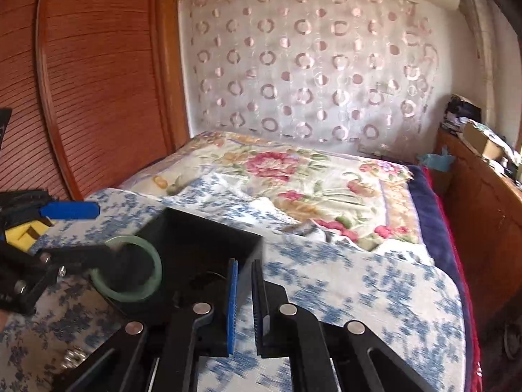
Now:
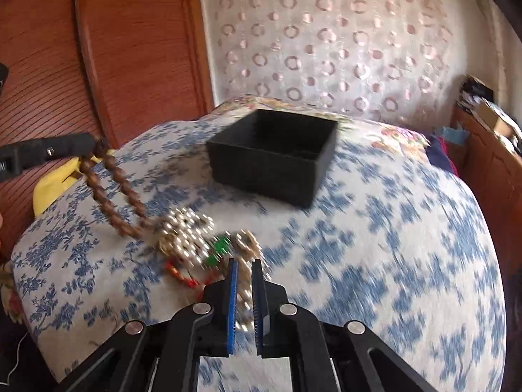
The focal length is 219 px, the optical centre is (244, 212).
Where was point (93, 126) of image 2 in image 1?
[53, 170]
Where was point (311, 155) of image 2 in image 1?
hidden
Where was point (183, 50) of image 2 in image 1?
[149, 83]
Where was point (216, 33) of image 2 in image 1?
[191, 60]
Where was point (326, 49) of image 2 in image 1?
[303, 75]
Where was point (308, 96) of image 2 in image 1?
[284, 126]
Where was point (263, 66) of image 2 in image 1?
[238, 95]
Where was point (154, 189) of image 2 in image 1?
[67, 301]
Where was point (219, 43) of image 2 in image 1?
[195, 70]
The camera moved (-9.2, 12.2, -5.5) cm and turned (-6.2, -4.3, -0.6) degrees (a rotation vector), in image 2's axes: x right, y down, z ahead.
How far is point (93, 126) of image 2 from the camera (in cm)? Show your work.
In image 1: (53, 170)
Lens distortion: too large to triangulate
Depth by eye: about 73.4 cm
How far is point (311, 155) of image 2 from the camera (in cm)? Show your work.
In image 1: hidden, so can't triangulate
Depth by eye: about 27.6 cm
